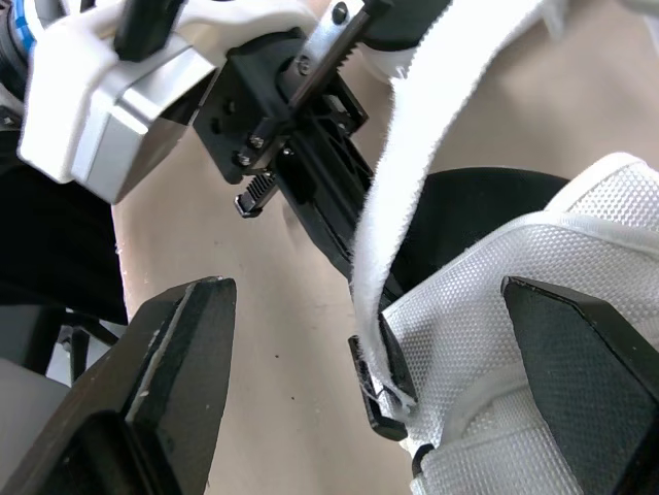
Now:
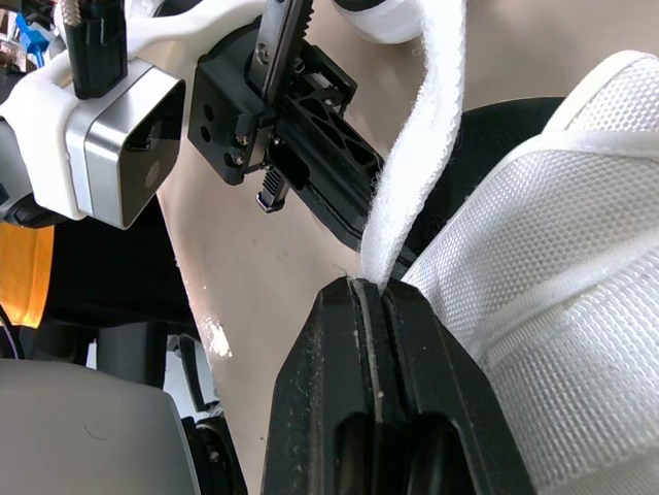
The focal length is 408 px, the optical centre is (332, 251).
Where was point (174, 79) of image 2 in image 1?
[210, 65]
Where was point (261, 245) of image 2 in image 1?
[223, 250]
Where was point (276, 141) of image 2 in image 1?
[286, 151]
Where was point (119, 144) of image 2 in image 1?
[151, 118]
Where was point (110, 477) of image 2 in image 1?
out of view
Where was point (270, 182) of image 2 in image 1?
[256, 187]
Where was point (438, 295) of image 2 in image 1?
[437, 338]
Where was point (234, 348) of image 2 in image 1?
hidden
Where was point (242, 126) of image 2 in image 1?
[265, 129]
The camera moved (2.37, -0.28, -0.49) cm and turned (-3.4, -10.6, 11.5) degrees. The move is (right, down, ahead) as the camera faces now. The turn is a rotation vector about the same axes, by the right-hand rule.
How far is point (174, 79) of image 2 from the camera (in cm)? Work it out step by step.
In image 1: (210, 65)
Lens distortion: small
Without the rotation = (210, 65) rotated by (3.4, 10.6, -11.5) degrees = (250, 65)
Parallax in x = 250 - 174 = 76 px
Pixels from centre = 250 - 332 = -82 px
Depth = (focal length * move right - pixels from centre * move ahead) / parallax = (408 * 2.37 - (-82) * (-0.49)) / 76 = (966.96 - 40.18) / 76 = 926.78 / 76 = 12.2 cm
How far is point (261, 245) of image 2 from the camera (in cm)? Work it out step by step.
In image 1: (223, 250)
Lens distortion: small
Without the rotation = (223, 250) rotated by (3.4, 10.6, -11.5) degrees = (300, 240)
Parallax in x = 300 - 261 = 39 px
Pixels from centre = 300 - 332 = -32 px
Depth = (focal length * move right - pixels from centre * move ahead) / parallax = (408 * 2.37 - (-32) * (-0.49)) / 39 = (966.96 - 15.68) / 39 = 951.28 / 39 = 24.4 cm
